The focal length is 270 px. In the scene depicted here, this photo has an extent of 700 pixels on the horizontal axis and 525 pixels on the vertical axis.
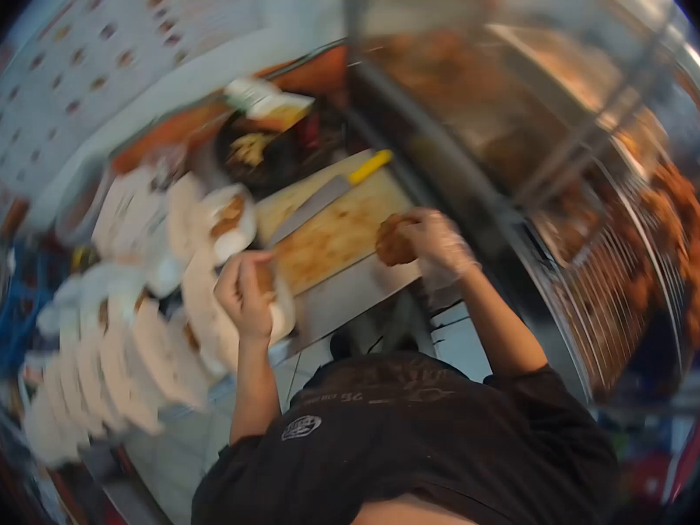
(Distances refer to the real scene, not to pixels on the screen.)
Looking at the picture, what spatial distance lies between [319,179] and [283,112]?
0.20 metres

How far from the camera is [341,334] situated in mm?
1362

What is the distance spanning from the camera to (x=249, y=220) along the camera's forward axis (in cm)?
57.2

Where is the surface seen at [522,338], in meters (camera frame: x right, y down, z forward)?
(0.227, 0.100, 0.292)

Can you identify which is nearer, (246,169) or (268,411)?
(268,411)

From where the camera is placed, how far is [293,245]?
58.2cm

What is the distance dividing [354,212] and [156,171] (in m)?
0.53

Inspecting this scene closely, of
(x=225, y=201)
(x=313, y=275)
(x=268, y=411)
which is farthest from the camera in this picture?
(x=225, y=201)

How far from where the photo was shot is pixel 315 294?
1.823 feet

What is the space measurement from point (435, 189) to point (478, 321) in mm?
372

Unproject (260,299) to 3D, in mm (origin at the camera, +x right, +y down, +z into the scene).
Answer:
(-101, 42, 289)

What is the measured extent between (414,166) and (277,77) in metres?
0.47

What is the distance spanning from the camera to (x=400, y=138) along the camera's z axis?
24.98 inches

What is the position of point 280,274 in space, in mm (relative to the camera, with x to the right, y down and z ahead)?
(-147, 24, 558)

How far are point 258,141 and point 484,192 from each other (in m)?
0.56

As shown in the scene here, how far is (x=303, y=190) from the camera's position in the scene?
2.026ft

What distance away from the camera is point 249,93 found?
1.871ft

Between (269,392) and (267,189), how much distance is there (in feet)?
1.52

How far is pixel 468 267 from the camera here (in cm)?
33.7

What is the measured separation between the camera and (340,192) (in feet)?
2.02

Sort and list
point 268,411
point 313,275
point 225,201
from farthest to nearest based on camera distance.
1. point 225,201
2. point 313,275
3. point 268,411
